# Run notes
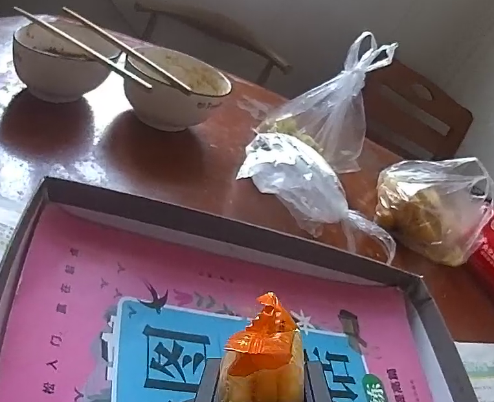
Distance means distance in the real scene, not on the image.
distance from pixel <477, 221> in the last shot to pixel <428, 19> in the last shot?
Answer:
1063 millimetres
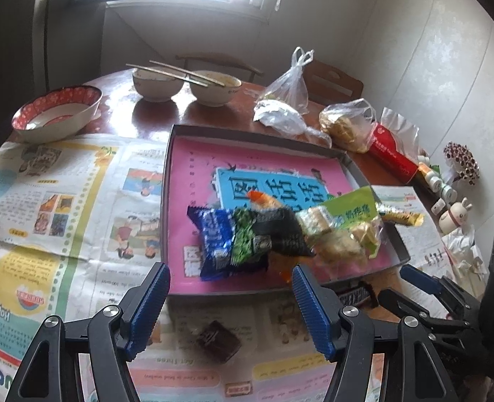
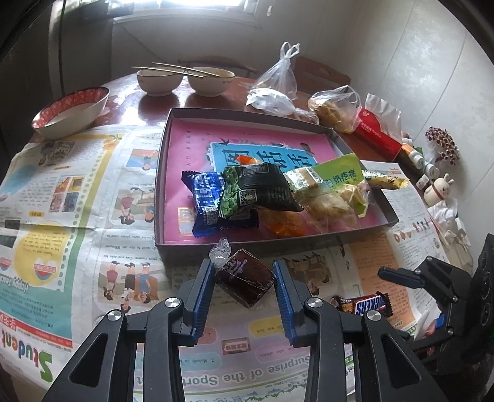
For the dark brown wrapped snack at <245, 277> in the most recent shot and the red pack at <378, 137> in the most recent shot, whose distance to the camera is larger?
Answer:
The red pack
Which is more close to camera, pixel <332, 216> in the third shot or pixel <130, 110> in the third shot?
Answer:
Pixel <332, 216> in the third shot
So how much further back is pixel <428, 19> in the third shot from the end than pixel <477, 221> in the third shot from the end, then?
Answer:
753 millimetres
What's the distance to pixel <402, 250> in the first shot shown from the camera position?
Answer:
440 millimetres
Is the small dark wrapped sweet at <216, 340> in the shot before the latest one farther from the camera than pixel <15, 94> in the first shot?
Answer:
No
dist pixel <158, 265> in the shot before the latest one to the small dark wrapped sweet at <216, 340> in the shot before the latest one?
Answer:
76 millimetres
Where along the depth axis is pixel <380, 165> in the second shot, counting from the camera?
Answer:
518 millimetres
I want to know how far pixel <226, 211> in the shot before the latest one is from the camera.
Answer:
207 millimetres
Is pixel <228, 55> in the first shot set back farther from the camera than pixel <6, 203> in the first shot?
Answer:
Yes
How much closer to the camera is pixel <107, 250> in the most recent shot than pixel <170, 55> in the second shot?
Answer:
850 millimetres
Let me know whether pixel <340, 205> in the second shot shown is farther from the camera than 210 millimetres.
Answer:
Yes
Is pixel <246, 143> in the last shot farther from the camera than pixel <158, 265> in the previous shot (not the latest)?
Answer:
Yes
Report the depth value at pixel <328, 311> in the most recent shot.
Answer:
70 millimetres
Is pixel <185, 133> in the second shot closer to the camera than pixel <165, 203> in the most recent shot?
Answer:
No
